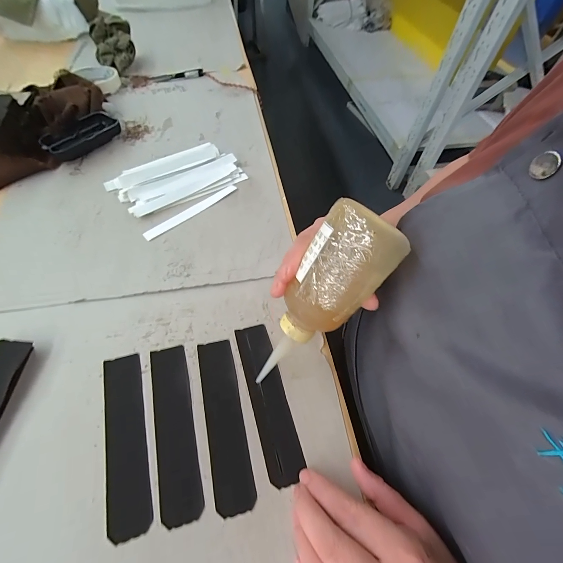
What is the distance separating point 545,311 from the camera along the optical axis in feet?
0.51

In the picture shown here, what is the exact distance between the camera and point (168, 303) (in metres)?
0.32

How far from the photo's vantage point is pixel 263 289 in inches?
13.02

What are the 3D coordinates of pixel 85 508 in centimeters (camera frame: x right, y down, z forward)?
(-14.9, 17.2, 22.2)

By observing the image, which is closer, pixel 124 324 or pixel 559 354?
pixel 559 354

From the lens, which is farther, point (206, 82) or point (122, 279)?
point (206, 82)

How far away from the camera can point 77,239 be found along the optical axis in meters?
0.36

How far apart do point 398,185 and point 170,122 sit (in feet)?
4.60

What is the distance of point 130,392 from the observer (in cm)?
27.1

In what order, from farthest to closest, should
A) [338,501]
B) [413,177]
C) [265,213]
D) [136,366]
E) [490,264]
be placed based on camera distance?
[413,177]
[265,213]
[136,366]
[338,501]
[490,264]

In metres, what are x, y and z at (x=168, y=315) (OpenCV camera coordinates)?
(-0.120, 0.036, 0.308)

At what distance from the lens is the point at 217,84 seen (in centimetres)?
57.7

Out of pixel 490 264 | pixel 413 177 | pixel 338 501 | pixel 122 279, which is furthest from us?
pixel 413 177

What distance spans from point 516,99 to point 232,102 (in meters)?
1.91

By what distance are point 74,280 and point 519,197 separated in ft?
1.33

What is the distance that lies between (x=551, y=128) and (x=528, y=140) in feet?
0.04

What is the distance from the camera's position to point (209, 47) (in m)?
0.97

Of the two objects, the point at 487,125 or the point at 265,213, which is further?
the point at 487,125

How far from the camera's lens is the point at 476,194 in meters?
0.20

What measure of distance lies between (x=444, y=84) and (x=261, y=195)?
4.102 feet

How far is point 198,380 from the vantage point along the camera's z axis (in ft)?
0.90

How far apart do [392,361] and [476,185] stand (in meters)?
0.14

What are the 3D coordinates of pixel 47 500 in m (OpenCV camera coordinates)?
(-0.187, 0.175, 0.233)
